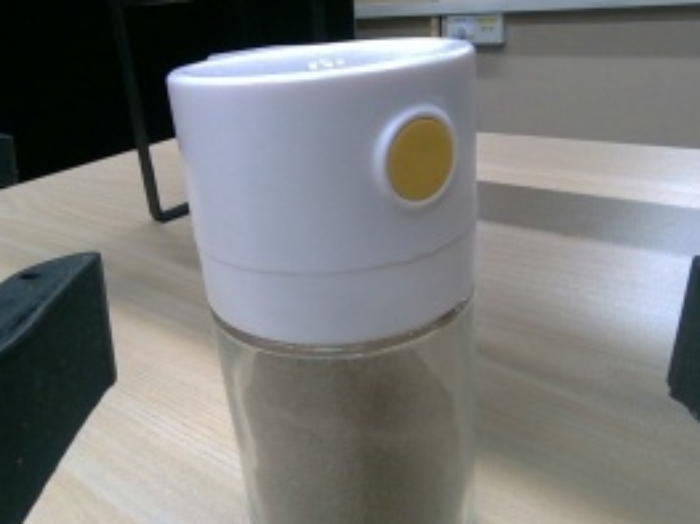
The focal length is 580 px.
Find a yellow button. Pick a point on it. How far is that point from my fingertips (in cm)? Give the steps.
Where the fingertips would meet: pixel (380, 265), depth ≈ 11.2 cm
Yellow button: pixel (419, 158), depth ≈ 9.1 cm
Ahead = object depth - fingertip depth = 9.1 - 11.2 = -2.1 cm
Right of the fingertips ≈ 0.4 cm
Down from the fingertips ≈ -1.8 cm
Total distance = √(ahead² + right² + down²) = √((-2.1)² + 0.4² + (-1.8)²) = 2.8 cm
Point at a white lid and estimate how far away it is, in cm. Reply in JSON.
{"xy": [326, 131], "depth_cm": 8.6}
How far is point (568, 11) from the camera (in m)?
1.58
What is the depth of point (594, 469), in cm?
19.4
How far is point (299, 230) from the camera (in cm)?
9.3
